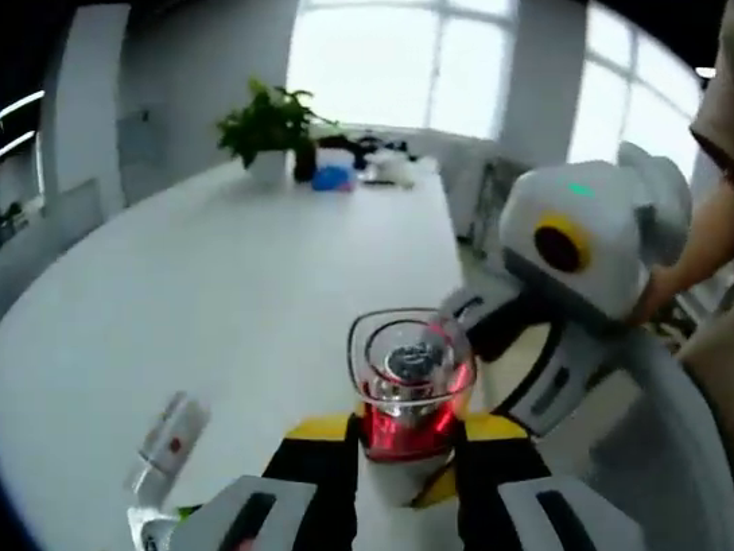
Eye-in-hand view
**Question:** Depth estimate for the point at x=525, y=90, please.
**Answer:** About 157.3 cm.

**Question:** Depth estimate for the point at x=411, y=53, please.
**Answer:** About 164.1 cm.

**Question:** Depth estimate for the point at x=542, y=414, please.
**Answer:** About 10.1 cm.

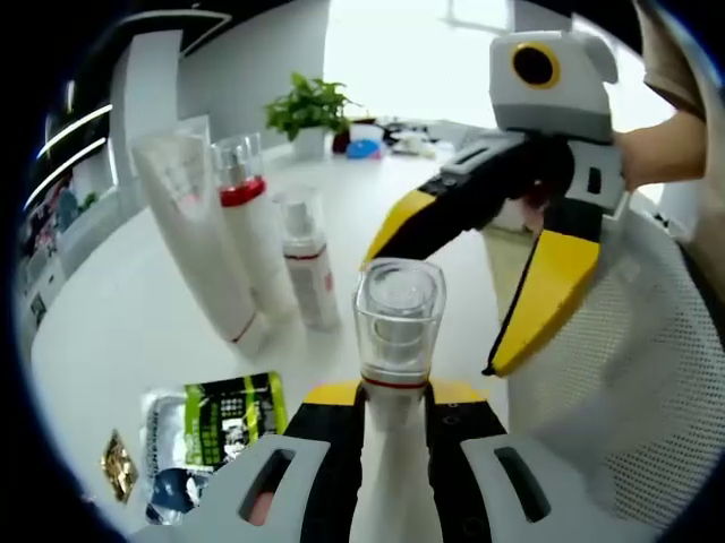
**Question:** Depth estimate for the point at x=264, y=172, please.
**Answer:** About 69.4 cm.

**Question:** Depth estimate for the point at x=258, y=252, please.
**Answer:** About 16.4 cm.

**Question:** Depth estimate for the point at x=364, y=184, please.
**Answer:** About 53.6 cm.

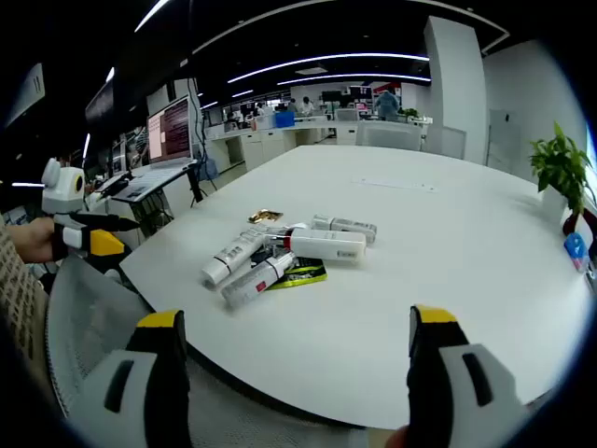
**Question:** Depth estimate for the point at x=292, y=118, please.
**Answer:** About 271.8 cm.

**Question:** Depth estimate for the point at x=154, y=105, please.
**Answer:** About 299.4 cm.

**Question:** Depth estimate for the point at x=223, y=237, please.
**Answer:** About 40.8 cm.

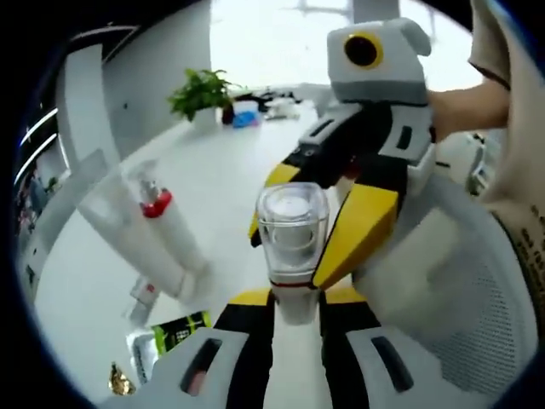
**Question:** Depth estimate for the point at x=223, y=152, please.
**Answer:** About 55.2 cm.

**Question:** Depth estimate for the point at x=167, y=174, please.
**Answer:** About 47.7 cm.

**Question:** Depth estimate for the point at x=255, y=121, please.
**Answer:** About 76.9 cm.

